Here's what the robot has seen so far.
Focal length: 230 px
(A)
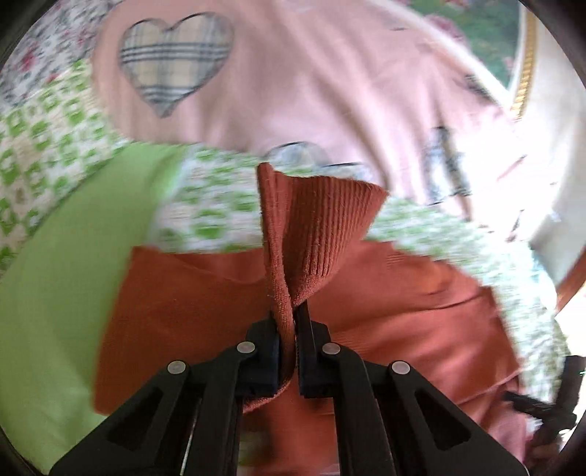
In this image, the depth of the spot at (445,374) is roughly 206 mm.
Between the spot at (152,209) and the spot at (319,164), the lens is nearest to the spot at (152,209).
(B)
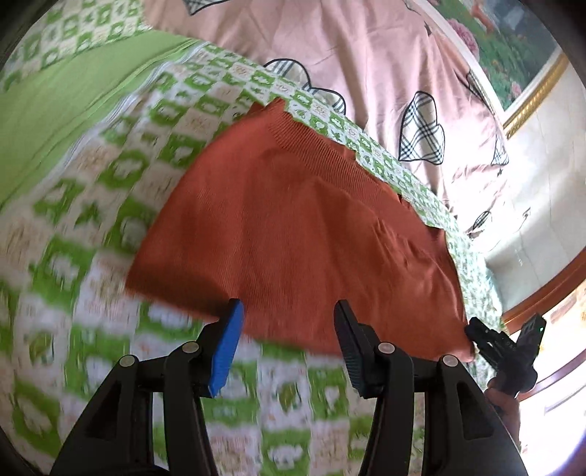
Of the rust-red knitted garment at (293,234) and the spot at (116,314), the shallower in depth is the spot at (116,314).
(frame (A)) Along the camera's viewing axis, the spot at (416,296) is 290 mm out.
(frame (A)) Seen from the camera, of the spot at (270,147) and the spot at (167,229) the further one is the spot at (270,147).
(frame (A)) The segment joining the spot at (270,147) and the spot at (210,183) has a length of 133 mm.
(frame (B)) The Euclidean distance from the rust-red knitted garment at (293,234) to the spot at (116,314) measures 147 mm.
